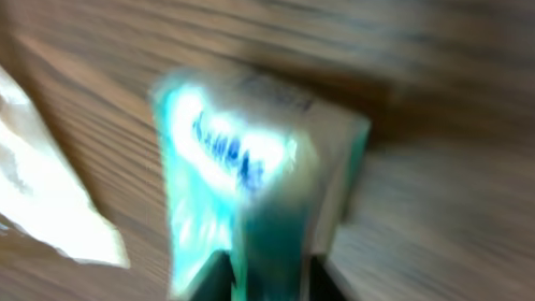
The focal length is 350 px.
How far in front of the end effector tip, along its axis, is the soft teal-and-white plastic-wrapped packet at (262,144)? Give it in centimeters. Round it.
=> about 2 centimeters
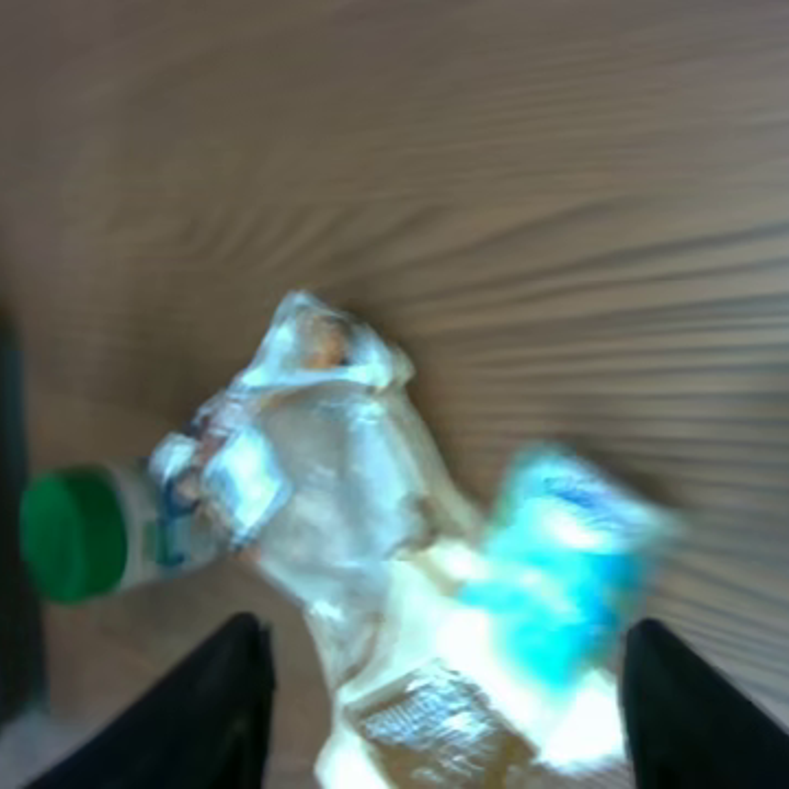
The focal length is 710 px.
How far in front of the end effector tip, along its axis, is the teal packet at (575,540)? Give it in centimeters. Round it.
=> about 11 centimeters
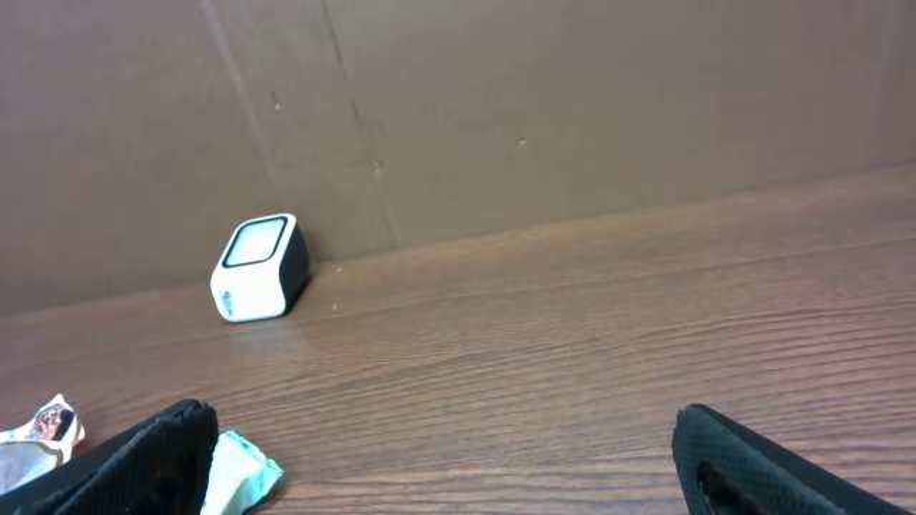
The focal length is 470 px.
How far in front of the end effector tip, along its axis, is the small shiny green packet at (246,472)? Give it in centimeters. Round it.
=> about 14 centimeters
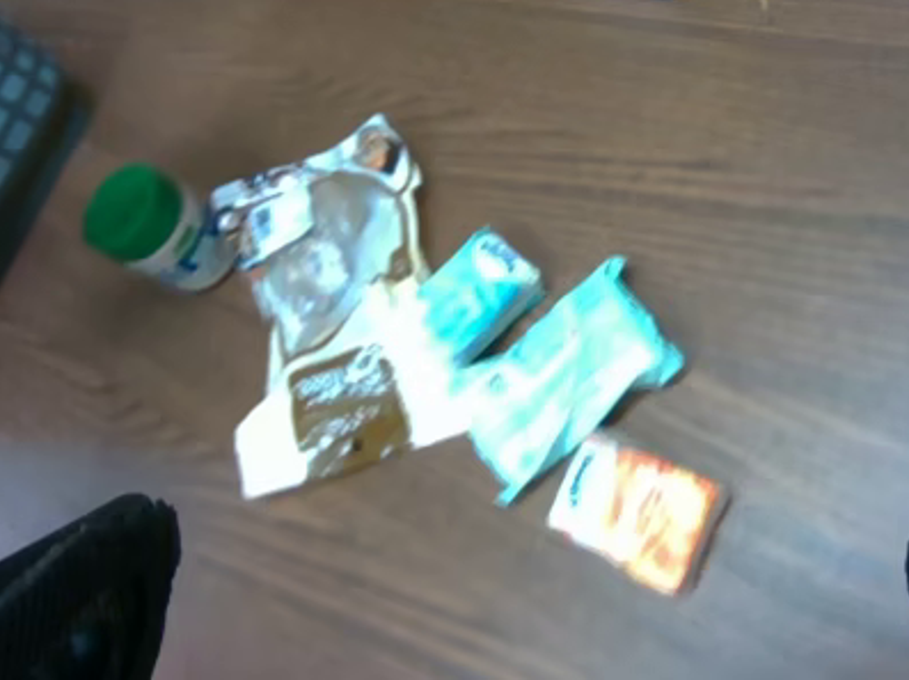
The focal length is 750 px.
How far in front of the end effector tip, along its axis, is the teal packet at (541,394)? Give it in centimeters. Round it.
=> about 26 centimeters
